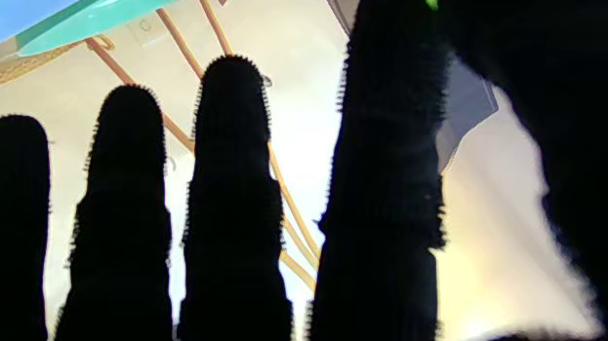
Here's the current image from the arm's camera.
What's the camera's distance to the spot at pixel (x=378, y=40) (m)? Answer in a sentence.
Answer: The camera is separated from the spot at pixel (x=378, y=40) by 0.112 meters.
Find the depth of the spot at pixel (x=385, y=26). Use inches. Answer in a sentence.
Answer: The estimated depth of the spot at pixel (x=385, y=26) from the camera is 4.4 inches.
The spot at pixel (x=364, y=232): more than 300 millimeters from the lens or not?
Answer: No
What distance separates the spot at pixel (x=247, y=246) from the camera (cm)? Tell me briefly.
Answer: The depth of the spot at pixel (x=247, y=246) is 11.0 centimeters.
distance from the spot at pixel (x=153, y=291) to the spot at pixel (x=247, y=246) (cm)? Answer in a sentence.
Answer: The real-world distance between the spot at pixel (x=153, y=291) and the spot at pixel (x=247, y=246) is approximately 2.2 centimeters.
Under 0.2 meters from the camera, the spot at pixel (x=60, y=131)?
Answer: No
